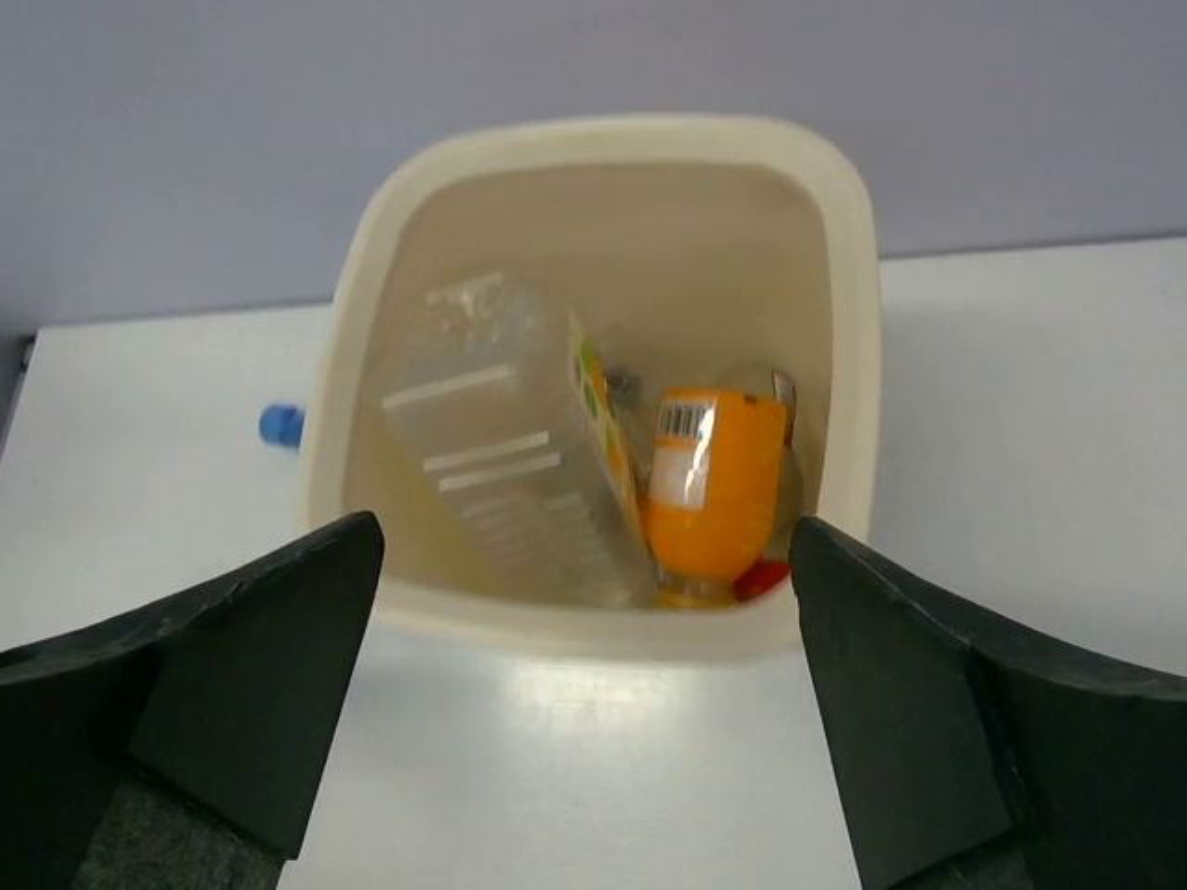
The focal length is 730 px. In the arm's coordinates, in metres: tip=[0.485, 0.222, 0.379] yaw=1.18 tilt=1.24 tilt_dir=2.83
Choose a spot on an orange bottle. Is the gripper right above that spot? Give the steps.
Orange bottle: pixel (718, 436)
Where the gripper would land: (730, 657)
Gap right in the image ≈ 0.013 m
Gap up in the image ≈ 0.086 m
Image right, in the arm's axes = (cos(yaw), sin(yaw)) = (cos(1.18), sin(1.18)) = (0.381, 0.925)
Image up, in the arm's axes = (-sin(yaw), cos(yaw)) = (-0.925, 0.381)
Move = gap right × image right + gap up × image up = 0.013 × (0.381, 0.925) + 0.086 × (-0.925, 0.381) = (-0.075, 0.045) m
Goal = tip + move = (0.485, 0.222) + (-0.075, 0.045) = (0.410, 0.267) m
Length of the move = √((-0.075)² + 0.045²) = 0.087 m
Lined up (within 0.02 m)? 0.087 ≥ 0.02, so no
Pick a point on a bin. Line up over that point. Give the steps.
Bin: pixel (714, 236)
Where the gripper would land: (730, 657)
Gap right in the image ≈ 0.020 m (measured in the arm's xy plane; from this camera angle, the point appears left of the landing spot)
Gap up in the image ≈ 0.169 m
Image right, in the arm's axes = (cos(yaw), sin(yaw)) = (cos(1.18), sin(1.18)) = (0.381, 0.925)
Image up, in the arm's axes = (-sin(yaw), cos(yaw)) = (-0.925, 0.381)
Move = gap right × image right + gap up × image up = 0.020 × (0.381, 0.925) + 0.169 × (-0.925, 0.381) = (-0.149, 0.083) m
Goal = tip + move = (0.485, 0.222) + (-0.149, 0.083) = (0.336, 0.305) m
Length of the move = √((-0.149)² + 0.083²) = 0.171 m
Already lined up (within 0.02 m)? 0.171 ≥ 0.02, so no
